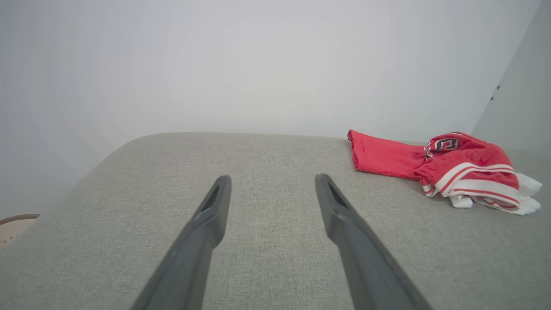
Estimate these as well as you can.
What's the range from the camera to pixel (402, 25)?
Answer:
About 51.8 centimeters from the camera.
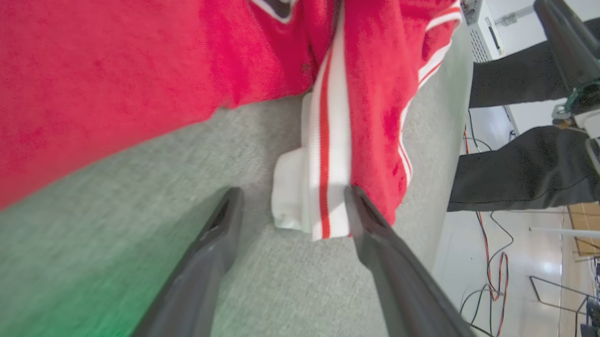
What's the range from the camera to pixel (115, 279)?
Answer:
About 8.9 centimeters from the camera.
